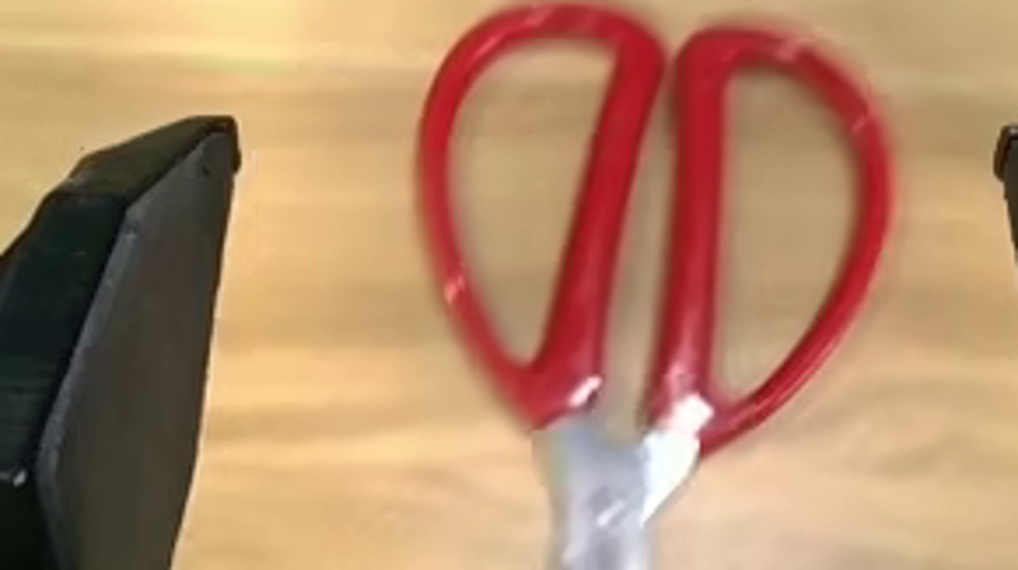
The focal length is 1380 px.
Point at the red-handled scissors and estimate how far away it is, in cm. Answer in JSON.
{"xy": [606, 480], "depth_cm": 23.5}
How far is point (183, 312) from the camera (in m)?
0.110
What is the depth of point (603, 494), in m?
0.233
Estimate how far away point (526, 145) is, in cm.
26.7
